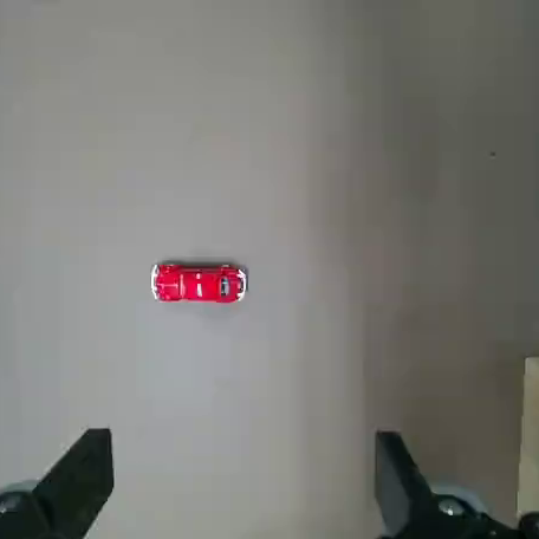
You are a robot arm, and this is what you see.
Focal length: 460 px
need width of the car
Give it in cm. The car is approximately 4.8 cm in width.
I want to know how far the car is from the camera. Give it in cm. The camera is separated from the car by 55.9 cm.
